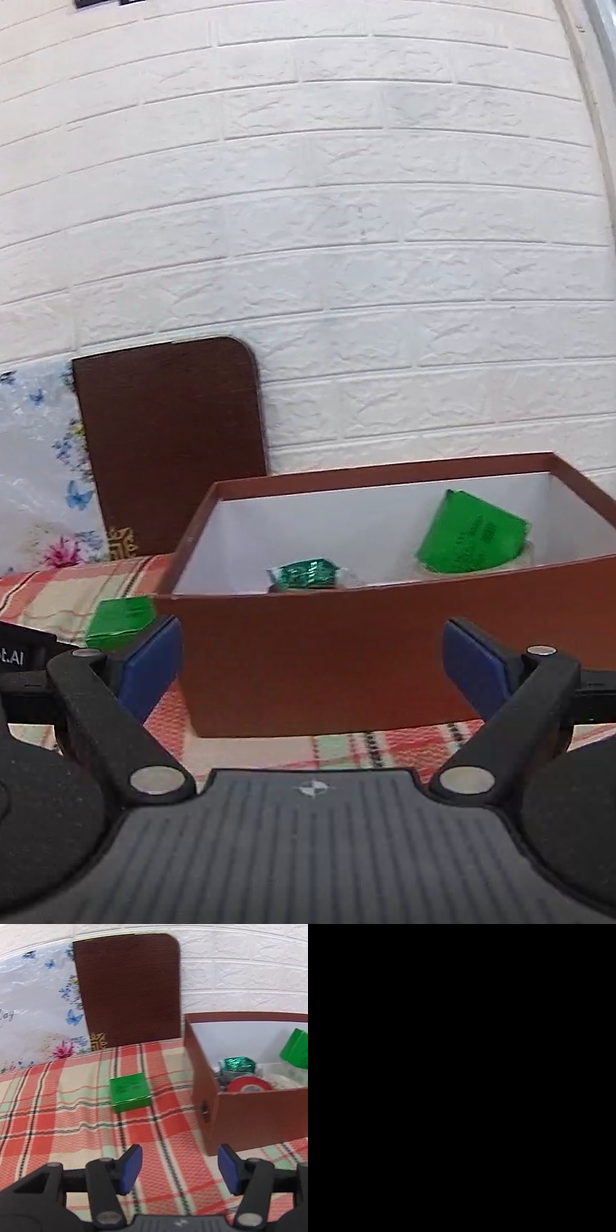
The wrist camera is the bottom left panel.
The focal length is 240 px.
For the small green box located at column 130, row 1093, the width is 5.9 centimeters.
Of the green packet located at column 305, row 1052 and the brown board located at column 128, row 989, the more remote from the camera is the brown board.
